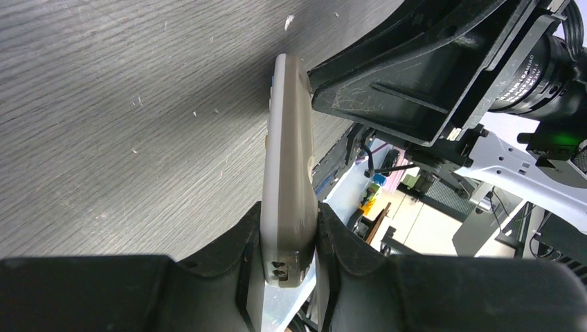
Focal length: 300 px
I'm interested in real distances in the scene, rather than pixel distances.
Measure the spot at pixel (556, 197) to the spot at pixel (502, 200), straight line.
62.5 centimeters

depth of the spot at pixel (32, 137)
9.3 centimeters

camera to the spot at pixel (502, 200) distance pls
91.4 centimeters

Which would the camera see as farther away: the spot at pixel (151, 282) or the spot at pixel (421, 230)?
The spot at pixel (421, 230)

Report the depth value at the spot at pixel (326, 65).
19.4 centimeters

Does the spot at pixel (556, 197) lie farther from the camera than the spot at pixel (381, 182)? Return a boolean.
False

